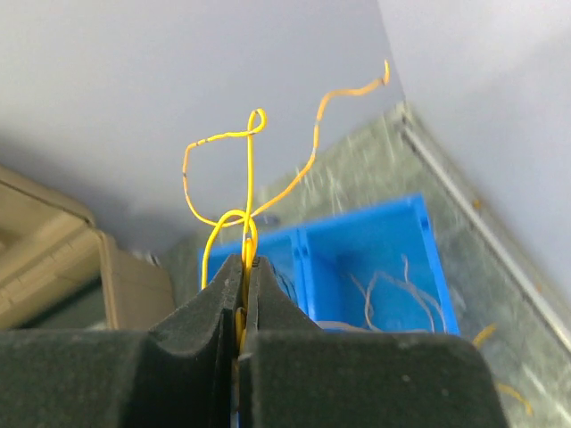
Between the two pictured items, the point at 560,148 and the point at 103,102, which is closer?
the point at 560,148

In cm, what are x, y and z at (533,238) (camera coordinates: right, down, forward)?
(27.3, 2.7, 44.0)

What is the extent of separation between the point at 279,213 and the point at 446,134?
276 mm

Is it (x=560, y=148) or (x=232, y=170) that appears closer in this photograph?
(x=560, y=148)

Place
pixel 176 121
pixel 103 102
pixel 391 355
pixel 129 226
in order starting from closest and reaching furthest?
pixel 391 355
pixel 103 102
pixel 176 121
pixel 129 226

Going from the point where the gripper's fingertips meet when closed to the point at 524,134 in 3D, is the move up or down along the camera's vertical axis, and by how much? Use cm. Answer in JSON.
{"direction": "up", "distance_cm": 8.3}

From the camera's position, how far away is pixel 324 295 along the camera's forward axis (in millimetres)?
487

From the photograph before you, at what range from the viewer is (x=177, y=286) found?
0.681m

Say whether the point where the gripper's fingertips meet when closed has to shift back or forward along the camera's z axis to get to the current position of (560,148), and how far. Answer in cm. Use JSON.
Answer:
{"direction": "forward", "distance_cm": 13.4}

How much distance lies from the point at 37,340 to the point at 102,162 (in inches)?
21.61

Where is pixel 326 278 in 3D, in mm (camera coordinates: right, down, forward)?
(53, 85, 513)

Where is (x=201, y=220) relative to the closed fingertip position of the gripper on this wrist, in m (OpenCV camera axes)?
(-0.140, -0.006, 0.550)

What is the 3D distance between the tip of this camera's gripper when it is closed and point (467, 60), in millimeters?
294

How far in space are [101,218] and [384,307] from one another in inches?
17.90

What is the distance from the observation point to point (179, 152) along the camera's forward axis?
55.6 centimetres

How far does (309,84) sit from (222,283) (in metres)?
0.471

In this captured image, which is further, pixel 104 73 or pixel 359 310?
pixel 359 310

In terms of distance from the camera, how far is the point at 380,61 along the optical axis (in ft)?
1.771

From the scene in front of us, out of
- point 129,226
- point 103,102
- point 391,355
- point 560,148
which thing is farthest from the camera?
point 129,226

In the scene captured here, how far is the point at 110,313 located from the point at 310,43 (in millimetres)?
429

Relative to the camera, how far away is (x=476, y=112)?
38.2cm

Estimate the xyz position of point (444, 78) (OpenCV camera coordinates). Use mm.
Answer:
(165, -141, 410)

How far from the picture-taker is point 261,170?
64.7cm

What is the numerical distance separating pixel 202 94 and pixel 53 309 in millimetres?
465

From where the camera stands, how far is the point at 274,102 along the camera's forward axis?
21.13 inches

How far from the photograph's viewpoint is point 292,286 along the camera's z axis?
1.858 feet

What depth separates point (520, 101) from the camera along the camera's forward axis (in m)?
0.295
